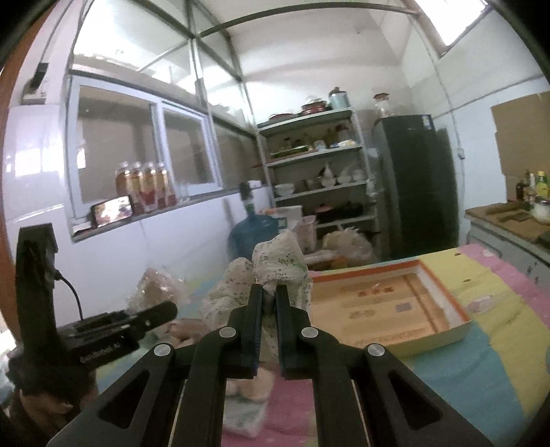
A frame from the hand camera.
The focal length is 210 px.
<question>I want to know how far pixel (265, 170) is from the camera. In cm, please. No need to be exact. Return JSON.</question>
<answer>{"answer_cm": 200}</answer>
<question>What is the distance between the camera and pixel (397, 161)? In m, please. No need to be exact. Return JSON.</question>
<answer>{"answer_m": 1.52}</answer>
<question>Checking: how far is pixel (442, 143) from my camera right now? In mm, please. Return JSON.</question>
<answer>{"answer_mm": 1372}</answer>
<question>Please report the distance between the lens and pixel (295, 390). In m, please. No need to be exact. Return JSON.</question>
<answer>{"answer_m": 0.21}</answer>
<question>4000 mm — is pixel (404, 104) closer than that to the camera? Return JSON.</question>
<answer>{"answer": true}</answer>
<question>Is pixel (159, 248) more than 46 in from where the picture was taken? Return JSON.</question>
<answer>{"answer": false}</answer>
